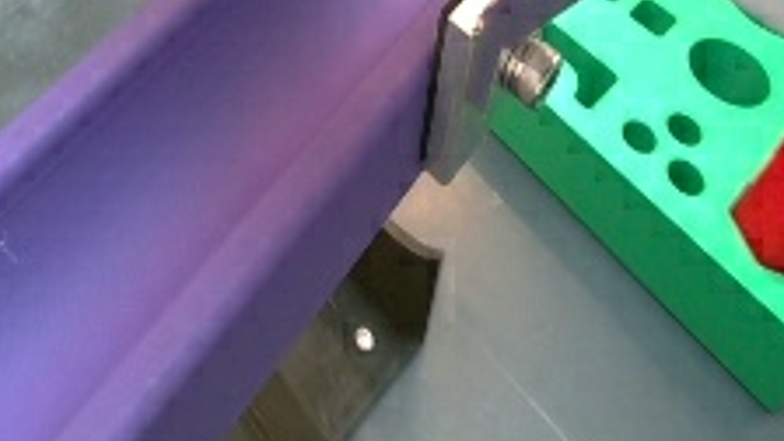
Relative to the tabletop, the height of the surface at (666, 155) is 0.049 m.
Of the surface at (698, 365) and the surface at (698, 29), the surface at (698, 29) is higher.
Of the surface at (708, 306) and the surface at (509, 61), the surface at (708, 306) is lower.
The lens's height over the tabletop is 0.309 m.
